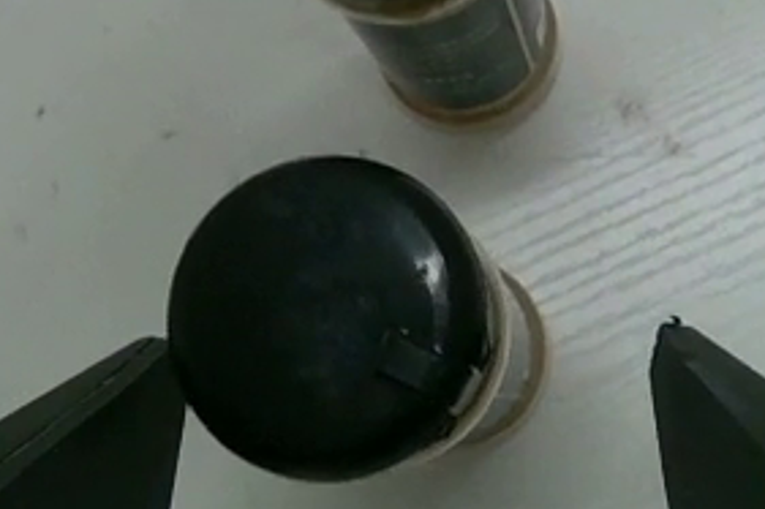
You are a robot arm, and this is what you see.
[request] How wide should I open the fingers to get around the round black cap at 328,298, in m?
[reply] 0.04 m
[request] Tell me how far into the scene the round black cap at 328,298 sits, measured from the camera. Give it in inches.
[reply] 5 in
